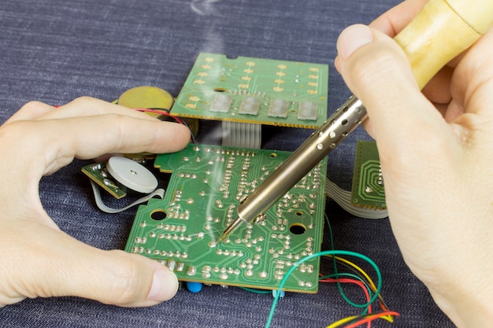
Is the flat grey cable located at (118, 210) set back farther from the camera than the surface at (454, 163)? (yes/no)
Answer:
Yes.
Find the distance between the electronic component located at (215, 209) and the camera. (in mm) Just the number.
Answer:
424
please estimate depth for the surface at (379, 244)
(in mm) Just the number.
Answer:
430
What is the direct line distance between the electronic component located at (215, 209) and the surface at (379, 244)? (in mm) Just the number.
Answer:
93
How far back from the lens is the surface at (441, 97)? (in mm) Just the number.
Answer:
423
What's the z-distance of the surface at (304, 86) from the camera? (in mm) Just the number.
Answer:
496
Distance between the surface at (304, 86) and the flat grey cable located at (118, 210) please
(in mm) Just the number.
Answer:
145
If you measured straight from the surface at (441, 97) to the surface at (454, 163) with a ruler, what would you get? (in mm) Just the number.
Answer:
97
